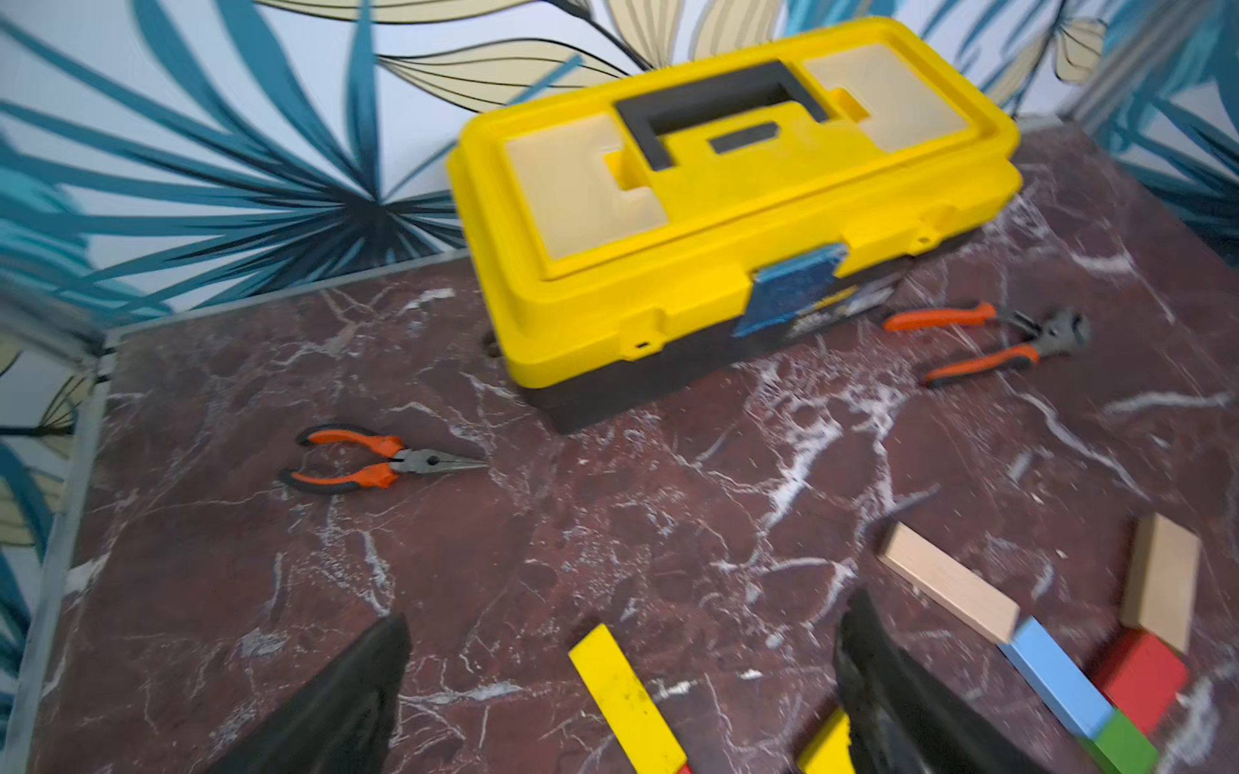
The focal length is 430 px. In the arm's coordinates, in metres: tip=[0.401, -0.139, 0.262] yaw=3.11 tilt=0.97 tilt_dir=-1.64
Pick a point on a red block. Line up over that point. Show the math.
Red block: at (1120, 681)
Spot straight below the gripper: (601, 634)
Gap right in the image ≈ 0.353 m
Gap up in the image ≈ -0.029 m
Image right, in the arm's axes = (cos(yaw), sin(yaw)) = (cos(3.11), sin(3.11)) = (-1.000, 0.032)
Image up, in the arm's axes = (-sin(yaw), cos(yaw)) = (-0.032, -1.000)
Move = gap right · image right + gap up · image up = 0.353 · (-1.000, 0.032) + (-0.029) · (-0.032, -1.000) = (-0.352, 0.040) m
Target = tip + move = (0.401, -0.139) + (-0.352, 0.040) = (0.049, -0.099) m
Distance to move = √((-0.352)² + 0.040²) = 0.354 m
Lined up before moving (within 0.02 m)? 0.354 ≥ 0.02, so no
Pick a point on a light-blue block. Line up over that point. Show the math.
Light-blue block: at (1043, 662)
Spot straight below the gripper: (601, 634)
Gap right in the image ≈ 0.304 m
Gap up in the image ≈ -0.018 m
Image right, in the arm's axes = (cos(yaw), sin(yaw)) = (cos(3.11), sin(3.11)) = (-1.000, 0.032)
Image up, in the arm's axes = (-sin(yaw), cos(yaw)) = (-0.032, -1.000)
Move = gap right · image right + gap up · image up = 0.304 · (-1.000, 0.032) + (-0.018) · (-0.032, -1.000) = (-0.303, 0.028) m
Target = tip + move = (0.401, -0.139) + (-0.303, 0.028) = (0.098, -0.111) m
Distance to move = √((-0.303)² + 0.028²) = 0.304 m
Lined up before moving (within 0.02 m)? 0.304 ≥ 0.02, so no
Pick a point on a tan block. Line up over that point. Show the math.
Tan block: at (914, 557)
Spot straight below the gripper: (601, 634)
Gap right in the image ≈ 0.233 m
Gap up in the image ≈ 0.045 m
Image right, in the arm's axes = (cos(yaw), sin(yaw)) = (cos(3.11), sin(3.11)) = (-1.000, 0.032)
Image up, in the arm's axes = (-sin(yaw), cos(yaw)) = (-0.032, -1.000)
Move = gap right · image right + gap up · image up = 0.233 · (-1.000, 0.032) + 0.045 · (-0.032, -1.000) = (-0.234, -0.038) m
Target = tip + move = (0.401, -0.139) + (-0.234, -0.038) = (0.167, -0.177) m
Distance to move = √((-0.234)² + (-0.038)²) = 0.237 m
Lined up before moving (within 0.02 m)? 0.237 ≥ 0.02, so no
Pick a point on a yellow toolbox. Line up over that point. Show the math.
Yellow toolbox: at (699, 208)
Spot straight below the gripper: (601, 634)
Gap right in the image ≈ 0.050 m
Gap up in the image ≈ 0.195 m
Image right, in the arm's axes = (cos(yaw), sin(yaw)) = (cos(3.11), sin(3.11)) = (-1.000, 0.032)
Image up, in the arm's axes = (-sin(yaw), cos(yaw)) = (-0.032, -1.000)
Move = gap right · image right + gap up · image up = 0.050 · (-1.000, 0.032) + 0.195 · (-0.032, -1.000) = (-0.056, -0.193) m
Target = tip + move = (0.401, -0.139) + (-0.056, -0.193) = (0.345, -0.332) m
Distance to move = √((-0.056)² + (-0.193)²) = 0.201 m
Lined up before moving (within 0.02 m)? 0.201 ≥ 0.02, so no
